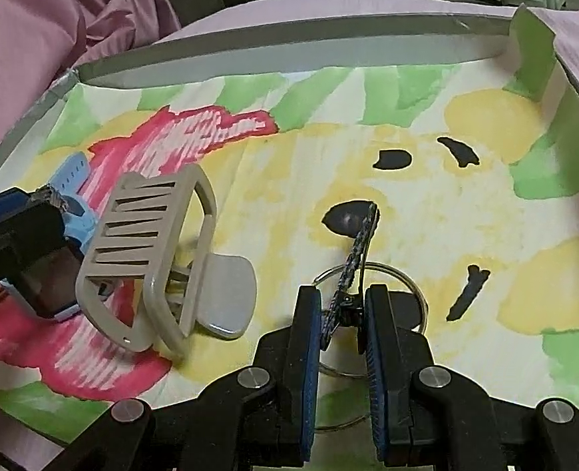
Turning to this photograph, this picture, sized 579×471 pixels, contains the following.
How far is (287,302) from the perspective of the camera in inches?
5.61

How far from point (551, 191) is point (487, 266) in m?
0.05

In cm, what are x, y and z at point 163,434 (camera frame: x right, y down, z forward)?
(-2.5, 3.9, 7.0)

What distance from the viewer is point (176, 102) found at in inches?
10.25

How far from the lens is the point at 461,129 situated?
18.1 cm

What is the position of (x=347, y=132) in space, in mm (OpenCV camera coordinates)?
(28, -51, 198)

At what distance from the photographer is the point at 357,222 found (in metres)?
0.16

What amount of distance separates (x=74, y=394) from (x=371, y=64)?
235mm

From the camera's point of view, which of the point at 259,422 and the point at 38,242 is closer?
the point at 259,422

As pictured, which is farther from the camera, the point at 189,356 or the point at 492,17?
the point at 492,17

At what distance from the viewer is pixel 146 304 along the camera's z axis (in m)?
0.10

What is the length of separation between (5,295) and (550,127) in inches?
11.18

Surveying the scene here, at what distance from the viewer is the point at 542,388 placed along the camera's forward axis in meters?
0.10

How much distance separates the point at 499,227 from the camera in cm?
14.0

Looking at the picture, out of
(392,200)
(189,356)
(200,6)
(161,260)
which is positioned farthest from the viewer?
(200,6)

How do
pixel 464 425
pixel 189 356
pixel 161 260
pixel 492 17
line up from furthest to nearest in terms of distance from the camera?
pixel 492 17
pixel 189 356
pixel 161 260
pixel 464 425

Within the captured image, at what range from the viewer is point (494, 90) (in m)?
0.19

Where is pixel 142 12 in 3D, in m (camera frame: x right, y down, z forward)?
(-0.332, -0.465, 0.746)

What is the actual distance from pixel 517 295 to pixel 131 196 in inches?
5.12

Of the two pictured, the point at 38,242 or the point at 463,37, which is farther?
the point at 463,37

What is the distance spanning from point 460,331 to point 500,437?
5.9 centimetres

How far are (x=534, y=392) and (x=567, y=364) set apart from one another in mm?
15

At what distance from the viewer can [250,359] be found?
13.1 centimetres
